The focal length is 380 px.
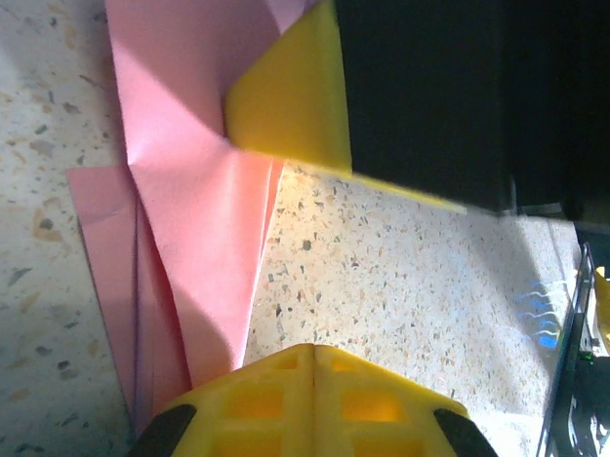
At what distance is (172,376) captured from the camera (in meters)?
0.079

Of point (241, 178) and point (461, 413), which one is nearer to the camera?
point (461, 413)

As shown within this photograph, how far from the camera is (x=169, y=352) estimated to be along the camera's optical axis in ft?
0.261

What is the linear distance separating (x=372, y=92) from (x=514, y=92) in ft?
0.097

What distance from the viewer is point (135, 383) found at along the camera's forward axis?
74mm

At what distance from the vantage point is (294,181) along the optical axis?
117 millimetres

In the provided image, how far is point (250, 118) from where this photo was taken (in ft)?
0.299

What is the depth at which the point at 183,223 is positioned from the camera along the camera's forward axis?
0.284 feet

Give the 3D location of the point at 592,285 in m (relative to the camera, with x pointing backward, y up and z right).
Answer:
(-0.525, -0.081, 0.404)

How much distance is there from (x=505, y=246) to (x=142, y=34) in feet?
0.867

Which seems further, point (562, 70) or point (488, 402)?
point (488, 402)

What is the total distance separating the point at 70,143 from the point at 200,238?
0.032 meters

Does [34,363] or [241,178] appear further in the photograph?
[241,178]

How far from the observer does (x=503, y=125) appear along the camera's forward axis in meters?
0.073

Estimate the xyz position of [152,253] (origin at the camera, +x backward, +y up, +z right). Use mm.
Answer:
(-81, -5, -32)

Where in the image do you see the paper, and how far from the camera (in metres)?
(190, 239), 0.087 metres

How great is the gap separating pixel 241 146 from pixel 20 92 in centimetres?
4.5

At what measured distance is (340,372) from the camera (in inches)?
2.97
